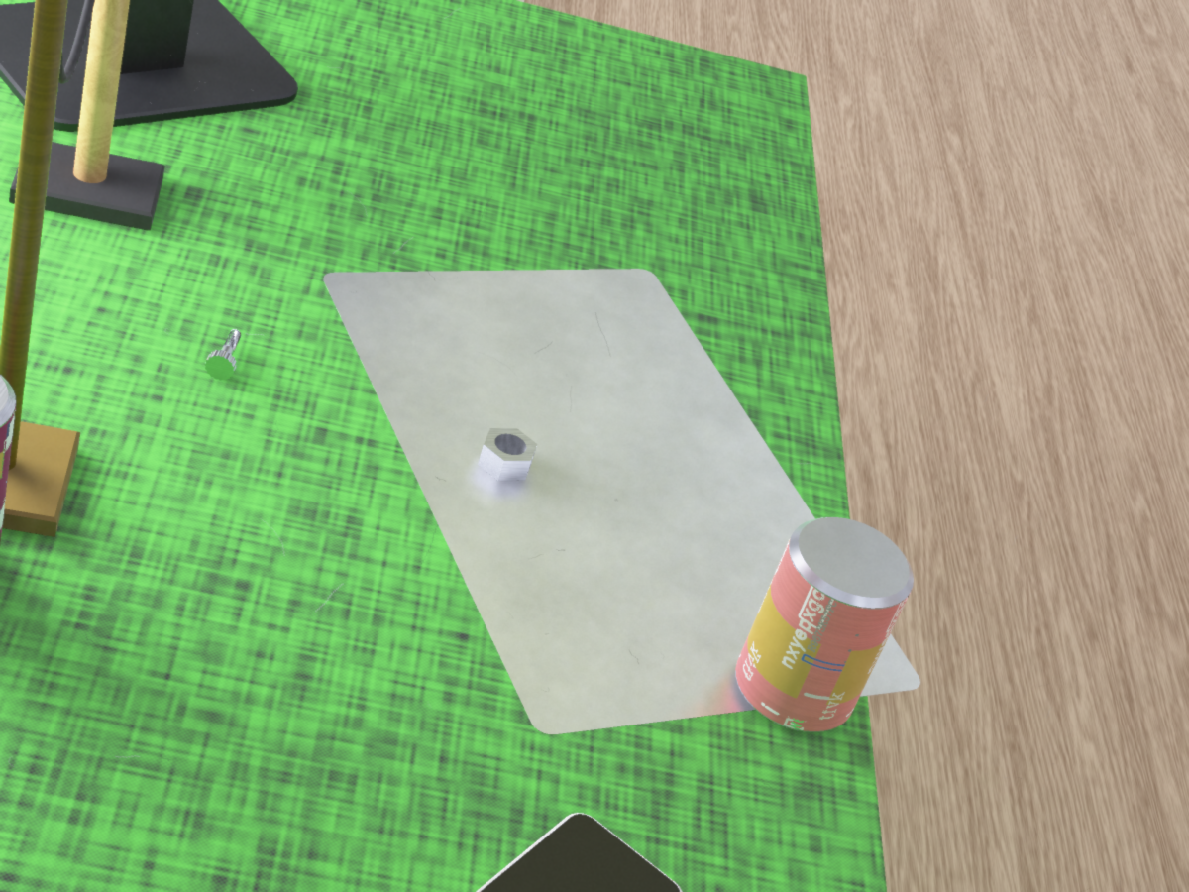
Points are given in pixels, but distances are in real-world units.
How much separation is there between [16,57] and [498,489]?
539 millimetres

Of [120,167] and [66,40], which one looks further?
[66,40]

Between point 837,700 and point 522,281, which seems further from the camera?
point 522,281

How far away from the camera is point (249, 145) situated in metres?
1.519

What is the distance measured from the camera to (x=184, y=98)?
1528 mm

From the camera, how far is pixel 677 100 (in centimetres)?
175.6

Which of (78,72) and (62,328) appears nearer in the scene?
(62,328)

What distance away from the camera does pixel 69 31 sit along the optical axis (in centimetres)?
156.0

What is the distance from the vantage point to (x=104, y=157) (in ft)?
4.567

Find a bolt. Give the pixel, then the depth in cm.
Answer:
(224,358), 128.3 cm

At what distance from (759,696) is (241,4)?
0.823 metres

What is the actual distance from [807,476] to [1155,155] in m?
2.327

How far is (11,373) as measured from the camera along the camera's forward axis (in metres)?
1.112

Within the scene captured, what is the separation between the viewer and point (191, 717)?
1069 millimetres

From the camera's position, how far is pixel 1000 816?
2123mm

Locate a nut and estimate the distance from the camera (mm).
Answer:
(507,454), 1283 mm

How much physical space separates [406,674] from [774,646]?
210 millimetres

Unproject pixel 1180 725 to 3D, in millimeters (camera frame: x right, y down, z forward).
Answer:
(672, 321, 2315)

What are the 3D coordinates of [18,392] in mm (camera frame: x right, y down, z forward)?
(-320, -29, 1123)
